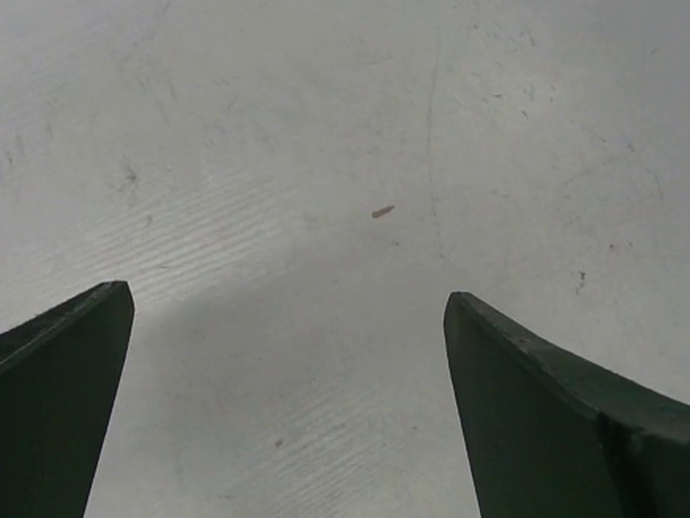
> Of the spot at <291, 60> and the spot at <689, 46>, which one is farther from the camera?
the spot at <689, 46>
> Of the spot at <532, 447> and the spot at <465, 68>, which one is farther from the camera?
the spot at <465, 68>
> Of the spot at <119, 253> and the spot at <545, 506>, which one is farther from the camera?
the spot at <119, 253>
> Please tell me the depth of the spot at <187, 24> as seen from the camera. (in inches)
11.8 inches
> How much is the distance from the spot at <532, 447> to the spot at <689, 46>? (in inches)
13.6 inches
